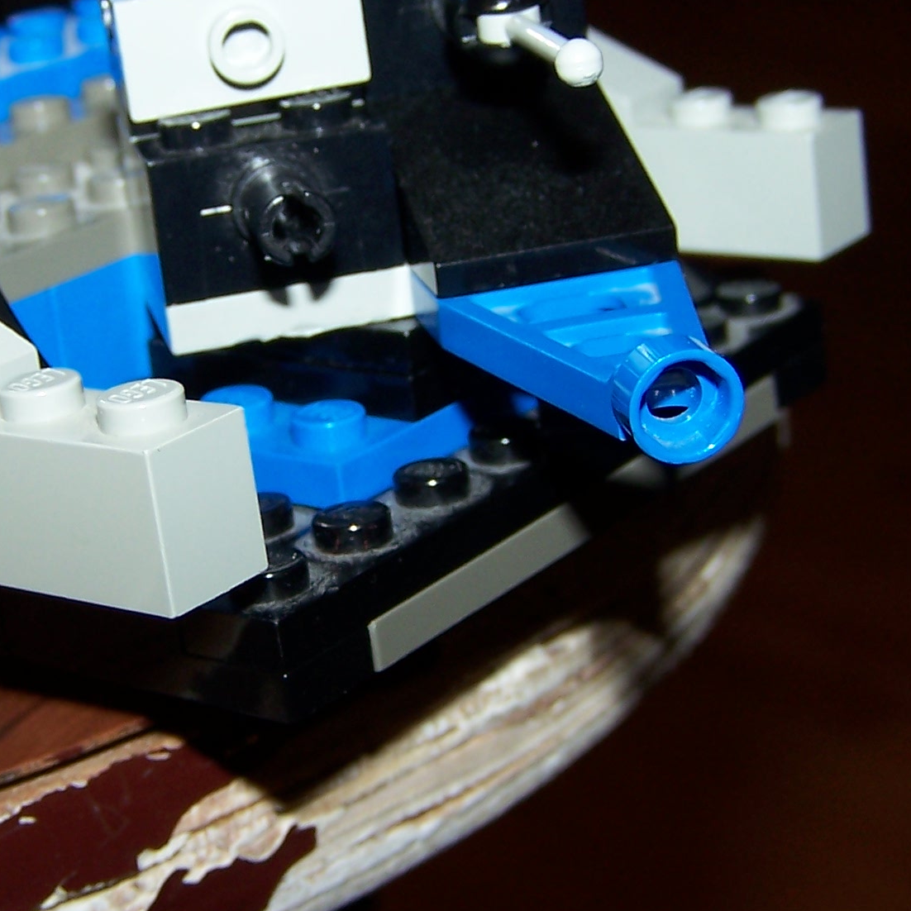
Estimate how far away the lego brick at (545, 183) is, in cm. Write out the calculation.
Edges: (406, 244), (658, 194)
Real span ≈ 1.7 cm
Span in the image = √((658 - 406)² + (244 - 194)²) = 257 px
Focal length ≈ 2460 px
Depth = focal length · real span / span in the image = 2460 · 1.7 / 257 = 16.3 cm
